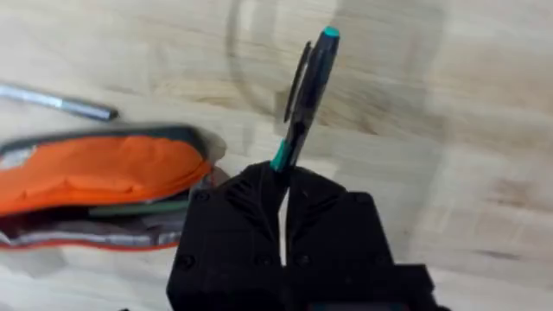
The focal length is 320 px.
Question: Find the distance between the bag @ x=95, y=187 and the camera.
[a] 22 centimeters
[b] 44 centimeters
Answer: [a] 22 centimeters

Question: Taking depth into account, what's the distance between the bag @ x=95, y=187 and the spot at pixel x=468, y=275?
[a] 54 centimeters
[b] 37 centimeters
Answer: [b] 37 centimeters

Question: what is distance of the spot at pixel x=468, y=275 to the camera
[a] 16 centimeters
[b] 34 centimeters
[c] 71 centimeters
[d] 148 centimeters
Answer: [b] 34 centimeters

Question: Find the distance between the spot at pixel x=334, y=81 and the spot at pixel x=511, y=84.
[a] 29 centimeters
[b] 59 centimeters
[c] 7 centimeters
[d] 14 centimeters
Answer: [d] 14 centimeters

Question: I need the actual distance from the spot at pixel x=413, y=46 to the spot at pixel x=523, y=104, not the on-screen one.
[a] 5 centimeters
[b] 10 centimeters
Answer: [b] 10 centimeters

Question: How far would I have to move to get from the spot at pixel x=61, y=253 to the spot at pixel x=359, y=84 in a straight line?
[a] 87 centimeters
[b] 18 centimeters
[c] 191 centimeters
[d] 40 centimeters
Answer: [d] 40 centimeters

